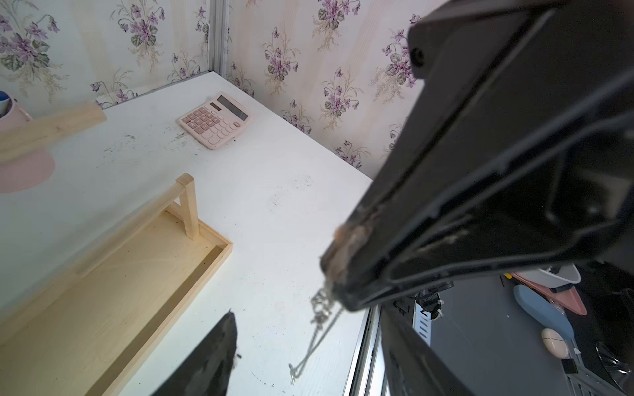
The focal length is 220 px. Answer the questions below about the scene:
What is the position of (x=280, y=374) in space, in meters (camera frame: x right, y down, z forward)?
(-0.050, 0.258, 0.341)

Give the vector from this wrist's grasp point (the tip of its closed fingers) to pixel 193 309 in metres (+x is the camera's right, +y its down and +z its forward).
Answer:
(-0.188, 0.117, 0.254)

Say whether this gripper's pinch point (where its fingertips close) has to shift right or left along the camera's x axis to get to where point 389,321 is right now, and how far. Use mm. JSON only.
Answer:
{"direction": "right", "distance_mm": 31}

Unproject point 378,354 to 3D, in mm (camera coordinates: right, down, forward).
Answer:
(121, 274, 407)

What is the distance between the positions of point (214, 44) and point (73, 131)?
2.148 ft

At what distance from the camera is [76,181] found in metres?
0.392

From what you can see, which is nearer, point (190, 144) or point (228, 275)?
point (228, 275)

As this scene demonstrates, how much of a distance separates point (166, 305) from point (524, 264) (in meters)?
0.418

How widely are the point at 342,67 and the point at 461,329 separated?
0.675 m

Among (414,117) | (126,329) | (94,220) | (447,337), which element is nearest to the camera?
(414,117)

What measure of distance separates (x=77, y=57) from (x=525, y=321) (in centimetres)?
118.5

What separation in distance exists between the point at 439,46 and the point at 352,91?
0.609 meters

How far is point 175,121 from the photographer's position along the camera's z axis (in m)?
0.547

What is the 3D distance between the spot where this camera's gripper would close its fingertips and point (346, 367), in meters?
0.367

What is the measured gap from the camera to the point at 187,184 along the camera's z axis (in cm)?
29.7

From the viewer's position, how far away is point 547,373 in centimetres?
51.8

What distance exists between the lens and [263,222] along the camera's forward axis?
1.569 ft

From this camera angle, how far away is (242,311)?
1.214ft

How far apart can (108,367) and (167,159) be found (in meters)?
0.346

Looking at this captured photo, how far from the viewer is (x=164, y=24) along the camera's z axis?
21.99 inches

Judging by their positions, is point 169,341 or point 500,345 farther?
point 500,345

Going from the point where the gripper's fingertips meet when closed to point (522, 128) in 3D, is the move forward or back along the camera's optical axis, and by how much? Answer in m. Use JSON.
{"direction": "back", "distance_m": 0.052}

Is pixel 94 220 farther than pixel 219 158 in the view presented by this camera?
No

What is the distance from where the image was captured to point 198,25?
0.640 meters

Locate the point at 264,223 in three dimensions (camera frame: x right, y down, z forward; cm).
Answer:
(-10.5, 5.6, 47.8)

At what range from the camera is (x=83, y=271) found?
0.712ft

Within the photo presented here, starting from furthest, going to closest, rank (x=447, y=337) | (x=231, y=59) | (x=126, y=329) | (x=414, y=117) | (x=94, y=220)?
1. (x=231, y=59)
2. (x=447, y=337)
3. (x=94, y=220)
4. (x=126, y=329)
5. (x=414, y=117)
